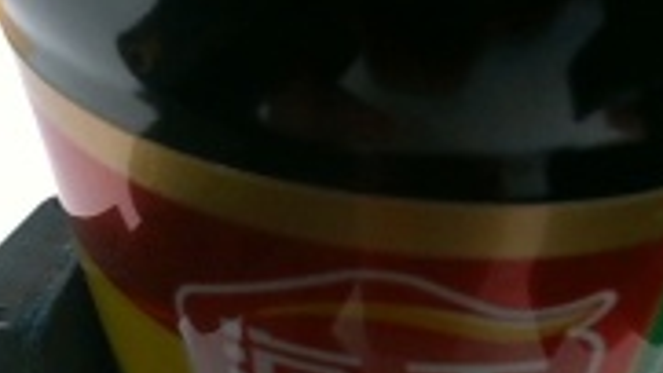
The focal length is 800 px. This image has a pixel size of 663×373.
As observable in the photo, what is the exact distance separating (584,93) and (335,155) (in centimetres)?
1.2

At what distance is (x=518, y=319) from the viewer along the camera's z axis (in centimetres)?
4.3

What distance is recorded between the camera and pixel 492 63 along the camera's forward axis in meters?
0.037

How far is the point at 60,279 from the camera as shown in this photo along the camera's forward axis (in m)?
0.075

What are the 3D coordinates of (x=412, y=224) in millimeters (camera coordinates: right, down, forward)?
(4, 2, 40)

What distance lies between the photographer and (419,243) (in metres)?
0.040

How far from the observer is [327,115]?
0.039 metres

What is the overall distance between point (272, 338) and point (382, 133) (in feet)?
0.049

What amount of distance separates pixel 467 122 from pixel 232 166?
1.2 centimetres

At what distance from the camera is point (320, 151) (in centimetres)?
3.9

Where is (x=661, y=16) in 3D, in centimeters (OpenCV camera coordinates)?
(1.5, -0.8, 3.7)

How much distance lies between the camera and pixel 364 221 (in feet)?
0.131

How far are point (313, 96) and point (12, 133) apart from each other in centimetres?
25.3

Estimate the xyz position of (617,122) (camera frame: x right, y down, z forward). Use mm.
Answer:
(14, -3, 38)

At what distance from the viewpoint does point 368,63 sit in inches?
1.49

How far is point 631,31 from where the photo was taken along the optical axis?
0.119 ft

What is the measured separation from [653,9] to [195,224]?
0.083ft
